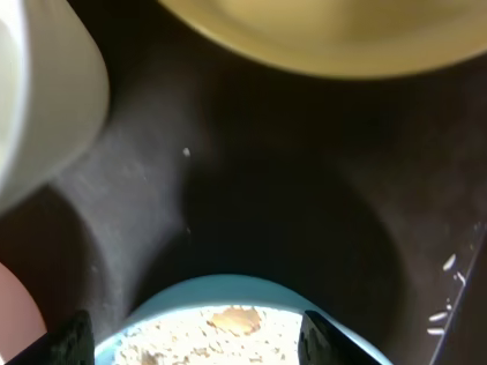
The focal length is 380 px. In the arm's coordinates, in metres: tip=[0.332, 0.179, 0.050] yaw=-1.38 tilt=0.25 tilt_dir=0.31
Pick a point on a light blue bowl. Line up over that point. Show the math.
Light blue bowl: pixel (224, 289)
Going straight down, the gripper lands at: (196, 267)
Offset right in the image ≈ 0.011 m
Offset up in the image ≈ -0.005 m
Image right, in the arm's axes = (cos(yaw), sin(yaw)) = (cos(-1.38), sin(-1.38)) = (0.190, -0.982)
Image up, in the arm's axes = (-sin(yaw), cos(yaw)) = (0.982, 0.190)
Move = offset right × image right + offset up × image up = 0.011 × (0.190, -0.982) + (-0.005) × (0.982, 0.190) = (-0.003, -0.012) m
Goal = tip + move = (0.332, 0.179) + (-0.003, -0.012) = (0.329, 0.167) m
Distance to move = √((-0.003)² + (-0.012)²) = 0.012 m
Lined up before moving (within 0.02 m)? 0.012 < 0.02, so yes
